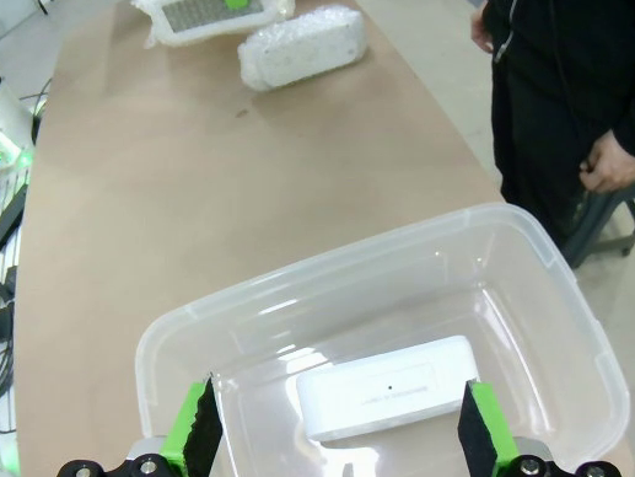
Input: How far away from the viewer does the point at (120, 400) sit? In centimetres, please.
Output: 39.5 centimetres
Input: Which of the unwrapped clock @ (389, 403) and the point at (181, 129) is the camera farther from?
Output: the point at (181, 129)
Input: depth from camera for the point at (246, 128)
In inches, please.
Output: 22.2 inches
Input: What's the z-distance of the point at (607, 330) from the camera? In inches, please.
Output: 48.0 inches
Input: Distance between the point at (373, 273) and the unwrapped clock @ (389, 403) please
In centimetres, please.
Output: 10.5 centimetres
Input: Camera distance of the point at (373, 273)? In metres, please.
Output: 0.352 metres
